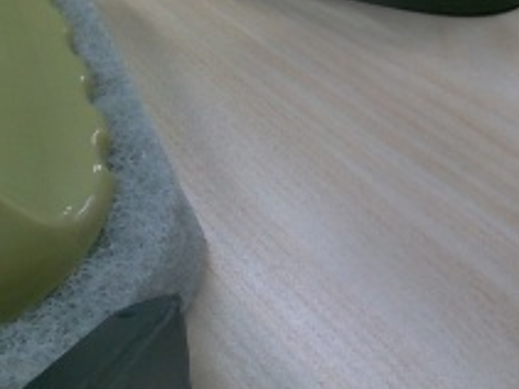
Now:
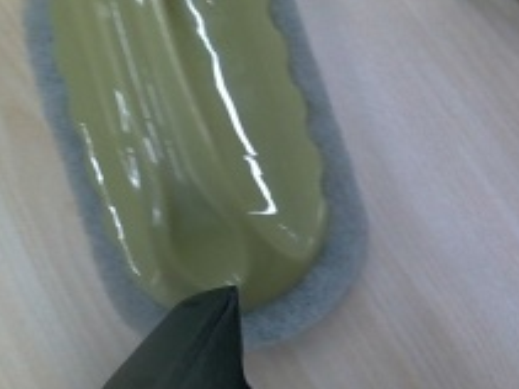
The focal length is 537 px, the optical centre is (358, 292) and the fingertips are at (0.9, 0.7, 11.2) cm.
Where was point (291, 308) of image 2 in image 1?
[41, 327]
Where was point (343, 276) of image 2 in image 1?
[133, 270]
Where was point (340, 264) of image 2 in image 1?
[129, 253]
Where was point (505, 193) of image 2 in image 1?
[393, 182]
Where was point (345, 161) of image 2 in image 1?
[143, 129]
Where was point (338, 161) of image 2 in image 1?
[131, 127]
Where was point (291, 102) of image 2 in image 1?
[67, 67]
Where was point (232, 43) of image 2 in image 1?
out of view
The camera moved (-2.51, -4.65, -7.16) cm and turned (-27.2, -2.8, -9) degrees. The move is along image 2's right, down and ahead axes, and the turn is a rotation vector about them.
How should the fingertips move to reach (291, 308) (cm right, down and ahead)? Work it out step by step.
Match in image 1: (41, 327)
Lens distortion: small
With the camera's turn undone = (41, 327) rotated by (27.2, 2.8, 9) degrees = (63, 8)
Shift in y = 8 - 308 = -300 px
Pixels from centre = 8 - 292 = -284 px
Depth = (focal length * move down - pixels from centre * move ahead) / shift = (537 * (-4.65) - (-284) * (-7.16)) / (-300) = (-2497.05 - 2033.44) / (-300) = -4530.49 / (-300) = 15.1 cm
Right of the camera = (x - centre x) * depth / focal length = (291 - 358) * 15.1 / 537 = -1.9 cm
Down from the camera = (y - centre y) * depth / focal length = (308 - 292) * 15.1 / 537 = 0.4 cm
From the fingertips = (right, down, depth) - fingertips = (-1.9, 0.4, 15.1) - (0.9, 0.7, 11.2) = (-2.8, -0.3, 3.9) cm
Would closing now pinch that exact spot? no
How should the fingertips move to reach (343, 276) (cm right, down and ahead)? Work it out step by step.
Match in image 1: (133, 270)
Lens distortion: small
With the camera's turn undone = (133, 270) rotated by (27.2, 2.8, 9) degrees = (159, -49)
Shift in y = -49 - 276 = -325 px
Pixels from centre = -49 - 292 = -341 px
Depth = (focal length * move down - pixels from centre * move ahead) / shift = (537 * (-4.65) - (-341) * (-7.16)) / (-325) = (-2497.05 - 2441.56) / (-325) = -4938.61 / (-325) = 15.2 cm
Right of the camera = (x - centre x) * depth / focal length = (343 - 358) * 15.2 / 537 = -0.4 cm
Down from the camera = (y - centre y) * depth / focal length = (276 - 292) * 15.2 / 537 = -0.5 cm
From the fingertips = (right, down, depth) - fingertips = (-0.4, -0.5, 15.2) - (0.9, 0.7, 11.2) = (-1.3, -1.2, 4.0) cm
Would closing now pinch that exact spot? no
